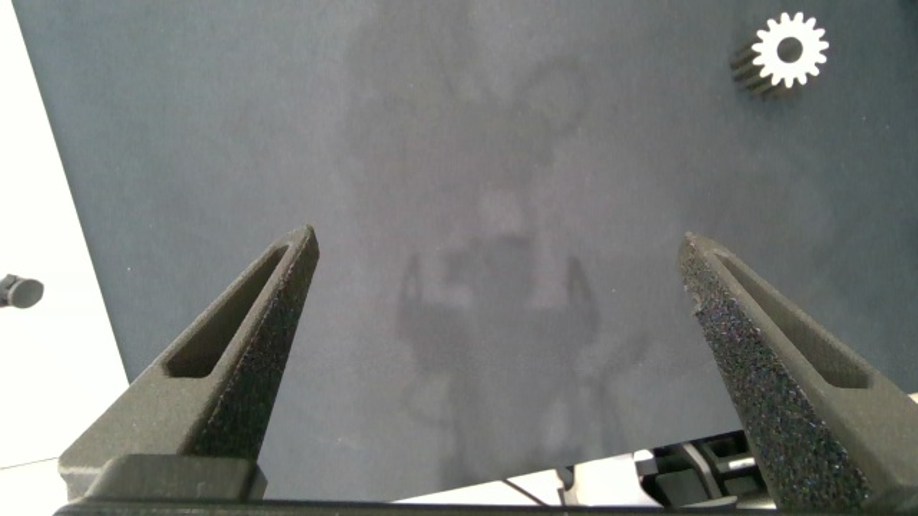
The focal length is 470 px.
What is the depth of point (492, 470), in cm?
32.5
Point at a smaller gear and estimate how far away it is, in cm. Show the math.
Pixel: (782, 58)
Opposite edges: (758, 33), (806, 78)
Apparent size = √((806 − 758)² + (78 − 33)²) = 66 px
Physical size ≈ 3.9 cm
Depth = focal length × physical size / apparent size = 470 × 3.9 / 66 = 27.8 cm
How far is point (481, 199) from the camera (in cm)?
31.2
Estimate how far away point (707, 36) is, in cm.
29.5
